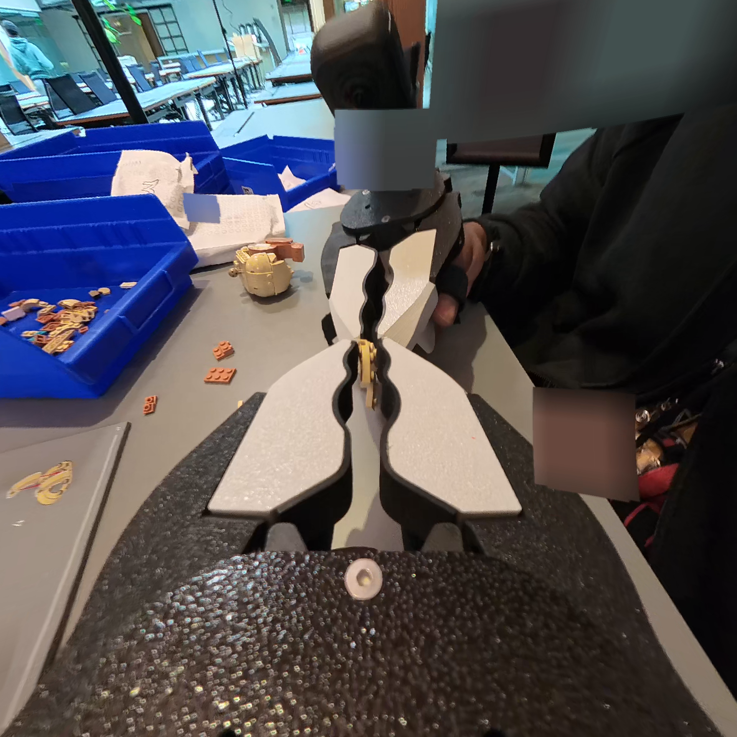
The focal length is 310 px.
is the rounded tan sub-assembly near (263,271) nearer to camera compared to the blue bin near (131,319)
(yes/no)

no

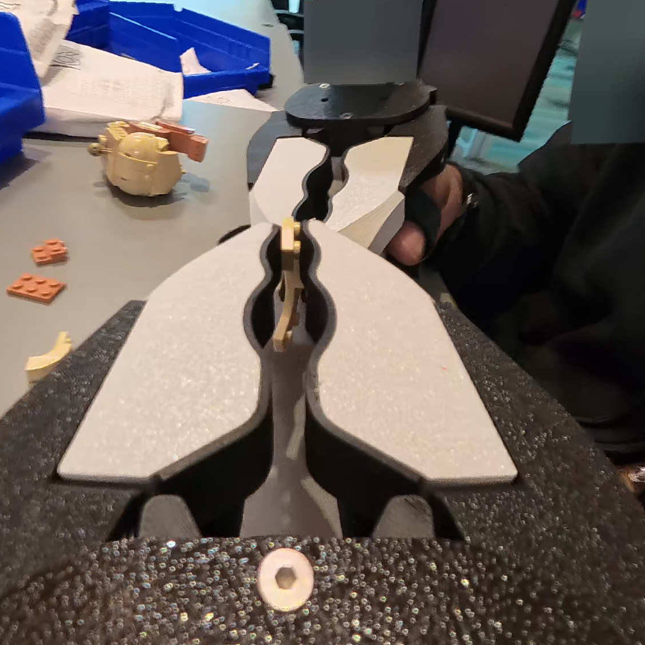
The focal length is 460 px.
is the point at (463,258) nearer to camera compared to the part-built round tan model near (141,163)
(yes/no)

no

